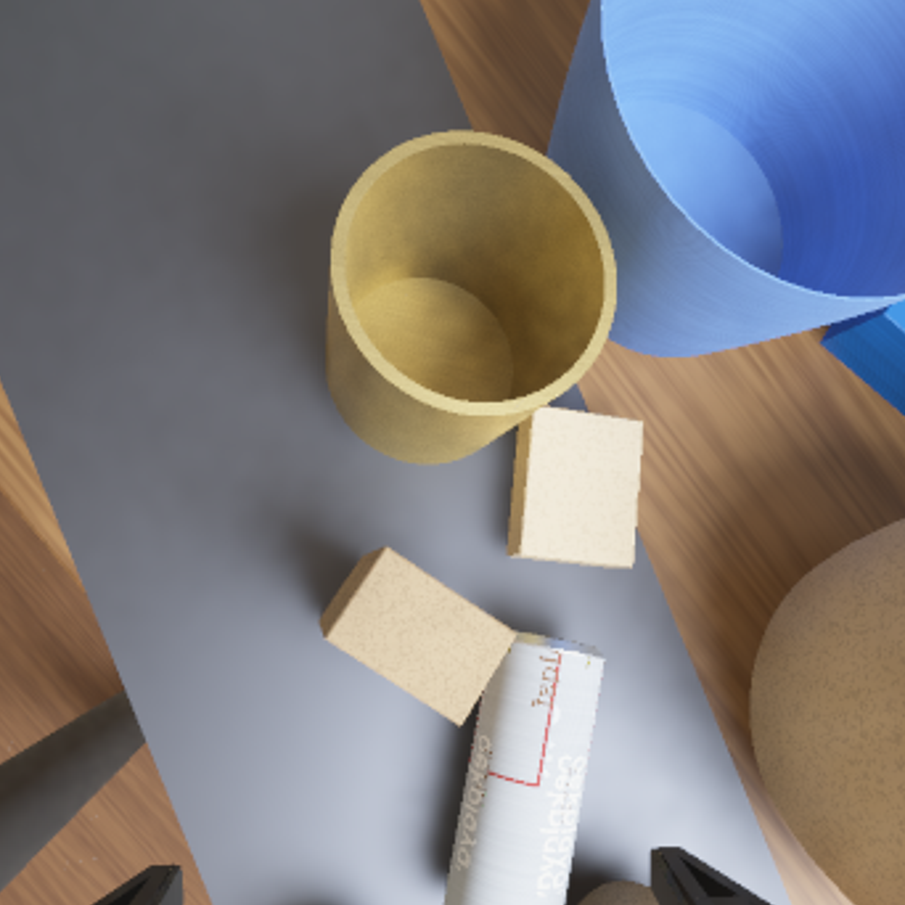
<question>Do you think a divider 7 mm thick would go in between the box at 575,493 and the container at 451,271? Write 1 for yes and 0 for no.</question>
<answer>0</answer>
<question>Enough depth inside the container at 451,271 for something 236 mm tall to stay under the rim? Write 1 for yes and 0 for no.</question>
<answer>0</answer>
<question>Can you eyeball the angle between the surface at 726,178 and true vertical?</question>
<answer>roughly 90 degrees</answer>
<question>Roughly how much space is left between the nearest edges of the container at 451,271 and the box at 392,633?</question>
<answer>roughly 50 mm</answer>
